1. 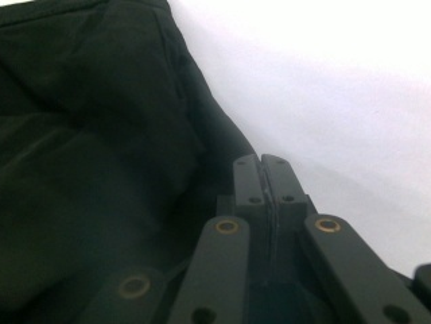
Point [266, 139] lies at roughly 14 centimetres from the camera.
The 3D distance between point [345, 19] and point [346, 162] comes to 9 centimetres.
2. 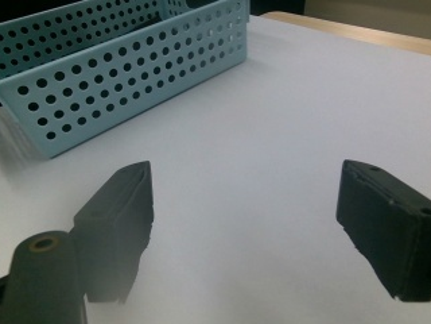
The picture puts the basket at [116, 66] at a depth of 27 centimetres.
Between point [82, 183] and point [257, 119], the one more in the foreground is point [82, 183].
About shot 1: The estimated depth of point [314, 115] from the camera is 14 centimetres.
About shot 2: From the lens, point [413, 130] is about 25 centimetres away.
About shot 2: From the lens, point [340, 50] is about 38 centimetres away.
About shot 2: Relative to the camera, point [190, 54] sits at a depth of 32 centimetres.
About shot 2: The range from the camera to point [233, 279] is 17 centimetres.
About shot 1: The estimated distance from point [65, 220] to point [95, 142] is 4 centimetres.
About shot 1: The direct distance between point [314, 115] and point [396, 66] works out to 5 centimetres.
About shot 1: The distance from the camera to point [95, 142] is 14 centimetres.
